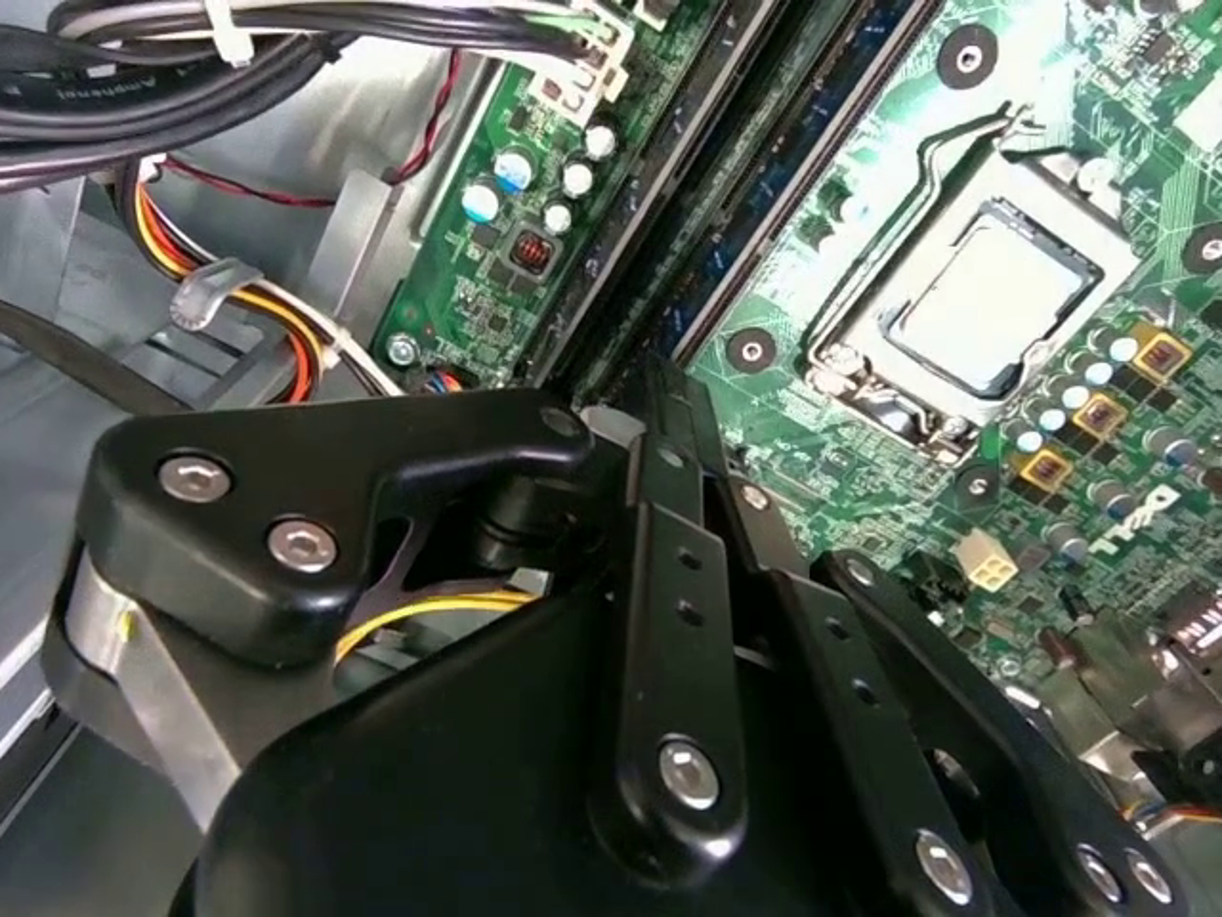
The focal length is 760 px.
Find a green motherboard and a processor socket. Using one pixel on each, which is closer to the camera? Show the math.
Green motherboard: at (1089, 497), depth ≈ 20.5 cm
Processor socket: at (995, 262), depth ≈ 16.8 cm
Depths: 16.8 < 20.5
Closer to the camera: processor socket
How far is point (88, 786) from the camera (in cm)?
17.0
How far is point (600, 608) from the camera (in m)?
0.09
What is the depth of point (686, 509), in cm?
11.0
